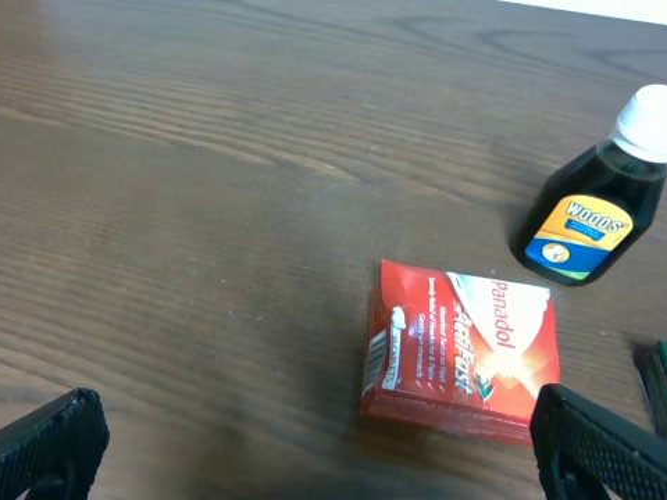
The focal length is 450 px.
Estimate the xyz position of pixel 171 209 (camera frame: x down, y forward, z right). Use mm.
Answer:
(-26, 281, -103)

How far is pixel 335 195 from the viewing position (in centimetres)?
30.1

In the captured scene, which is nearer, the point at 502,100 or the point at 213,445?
the point at 213,445

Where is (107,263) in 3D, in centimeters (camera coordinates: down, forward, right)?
(0.8, 25.1, -13.0)

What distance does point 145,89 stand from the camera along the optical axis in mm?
357

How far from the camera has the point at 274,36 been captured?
42.5cm

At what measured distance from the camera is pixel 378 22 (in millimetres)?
460

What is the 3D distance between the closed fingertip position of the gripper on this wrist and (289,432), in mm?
121

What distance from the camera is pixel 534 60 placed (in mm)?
437

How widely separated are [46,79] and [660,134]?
1.362ft

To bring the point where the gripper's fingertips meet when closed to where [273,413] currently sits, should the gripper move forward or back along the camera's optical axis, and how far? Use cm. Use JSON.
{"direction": "forward", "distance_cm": 11.4}

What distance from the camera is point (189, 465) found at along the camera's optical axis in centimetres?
19.1

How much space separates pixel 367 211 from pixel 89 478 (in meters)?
0.230

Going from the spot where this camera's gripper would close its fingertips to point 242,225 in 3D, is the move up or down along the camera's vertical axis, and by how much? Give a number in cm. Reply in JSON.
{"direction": "up", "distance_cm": 4.9}

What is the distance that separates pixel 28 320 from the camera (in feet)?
0.737

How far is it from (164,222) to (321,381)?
138 mm

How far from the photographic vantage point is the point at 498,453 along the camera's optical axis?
0.681 ft

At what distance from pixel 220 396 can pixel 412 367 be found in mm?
91

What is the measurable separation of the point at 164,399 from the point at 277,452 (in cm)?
5.9

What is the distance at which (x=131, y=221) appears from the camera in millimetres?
272

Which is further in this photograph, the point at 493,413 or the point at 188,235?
the point at 188,235

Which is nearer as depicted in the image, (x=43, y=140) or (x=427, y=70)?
(x=43, y=140)

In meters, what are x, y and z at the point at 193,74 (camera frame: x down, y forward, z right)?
(-0.150, 0.376, -0.119)

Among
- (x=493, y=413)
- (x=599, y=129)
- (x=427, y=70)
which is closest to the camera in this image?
(x=493, y=413)

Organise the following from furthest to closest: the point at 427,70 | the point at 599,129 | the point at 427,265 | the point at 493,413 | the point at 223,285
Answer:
the point at 427,70, the point at 599,129, the point at 427,265, the point at 223,285, the point at 493,413

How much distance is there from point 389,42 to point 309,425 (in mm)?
369

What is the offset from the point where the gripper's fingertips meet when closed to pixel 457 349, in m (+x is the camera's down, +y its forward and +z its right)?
(0.009, 0.106, 0.061)
